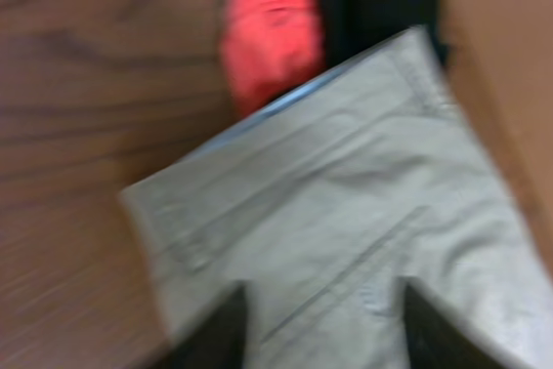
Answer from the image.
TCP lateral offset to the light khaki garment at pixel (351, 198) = Right: 1.8 centimeters.
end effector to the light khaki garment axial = 11.6 centimeters.
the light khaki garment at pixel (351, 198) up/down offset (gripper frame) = Down: 2.5 centimeters.
